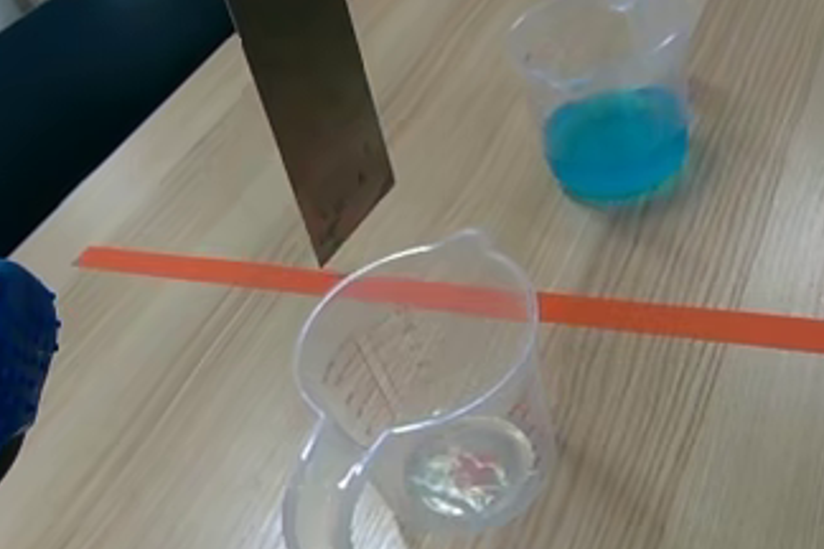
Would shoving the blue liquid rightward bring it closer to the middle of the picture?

No.

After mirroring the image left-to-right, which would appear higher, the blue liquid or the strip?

The blue liquid.

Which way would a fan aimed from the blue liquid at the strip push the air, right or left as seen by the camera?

Right.

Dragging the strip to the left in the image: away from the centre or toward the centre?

Toward the centre.

